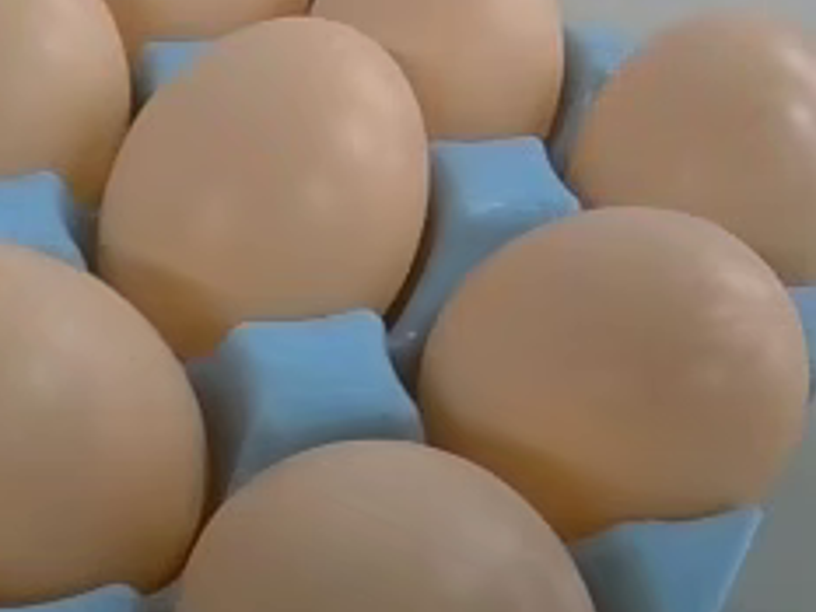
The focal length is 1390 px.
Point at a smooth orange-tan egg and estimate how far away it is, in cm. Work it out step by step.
Pixel: (621, 365)
Edges: (421, 403), (800, 336)
Apparent span = sqrt((800 - 421)**2 + (403 - 336)**2) = 385 px
Physical span ~ 4.2 cm
Distance = focal length * physical span / apparent span = 1390 * 4.2 / 385 = 15.2 cm
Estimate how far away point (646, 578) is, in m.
0.137
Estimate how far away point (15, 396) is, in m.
0.137
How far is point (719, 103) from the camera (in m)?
0.185
